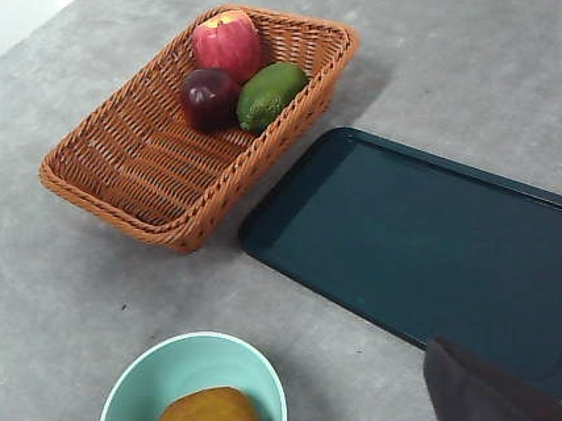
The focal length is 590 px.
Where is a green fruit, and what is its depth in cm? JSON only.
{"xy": [269, 94], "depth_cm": 54.3}
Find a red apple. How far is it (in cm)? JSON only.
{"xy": [228, 44], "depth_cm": 59.2}
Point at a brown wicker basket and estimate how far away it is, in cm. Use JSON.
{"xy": [144, 163], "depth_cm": 60.4}
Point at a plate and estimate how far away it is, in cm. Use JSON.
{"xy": [420, 245], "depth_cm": 46.1}
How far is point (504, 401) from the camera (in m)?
0.094
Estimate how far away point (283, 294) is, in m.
0.471
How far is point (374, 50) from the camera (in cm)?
63.5
